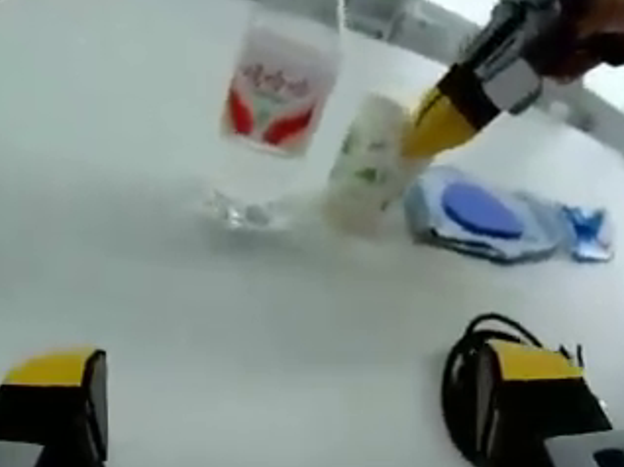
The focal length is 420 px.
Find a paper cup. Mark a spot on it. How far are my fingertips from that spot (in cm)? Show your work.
Where the fingertips would meet: at (271, 336), depth ~ 12.4 cm
Paper cup: at (369, 177), depth ~ 27.7 cm
Ahead = object depth - fingertip depth = 27.7 - 12.4 = 15.3 cm
Right of the fingertips ~ 6.4 cm
Down from the fingertips ~ -5.0 cm
Straight-line distance = sqrt(ahead**2 + right**2 + down**2) = sqrt(15.3**2 + 6.4**2 + (-5.0)**2) = 17.3 cm
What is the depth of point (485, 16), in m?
3.286
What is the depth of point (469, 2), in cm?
349.8
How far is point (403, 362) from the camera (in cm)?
20.6
